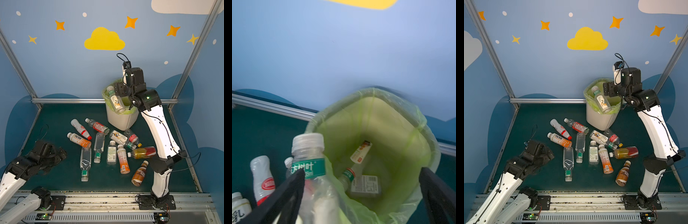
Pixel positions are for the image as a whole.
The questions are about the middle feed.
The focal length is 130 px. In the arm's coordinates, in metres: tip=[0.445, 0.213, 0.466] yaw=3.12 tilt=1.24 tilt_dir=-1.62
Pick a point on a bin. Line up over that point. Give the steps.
Bin: pixel (430, 139)
Where the gripper would land: (352, 205)
Gap right in the image ≈ 0.179 m
Gap up in the image ≈ 0.116 m
Image right, in the arm's axes = (cos(yaw), sin(yaw)) = (cos(3.12), sin(3.12)) = (-1.000, 0.022)
Image up, in the arm's axes = (-sin(yaw), cos(yaw)) = (-0.022, -1.000)
Move = gap right × image right + gap up × image up = 0.179 × (-1.000, 0.022) + 0.116 × (-0.022, -1.000) = (-0.182, -0.112) m
Target = tip + move = (0.445, 0.213) + (-0.182, -0.112) = (0.263, 0.101) m
Distance to move = √((-0.182)² + (-0.112)²) = 0.214 m
Already lined up (within 0.02 m)? 0.214 ≥ 0.02, so no
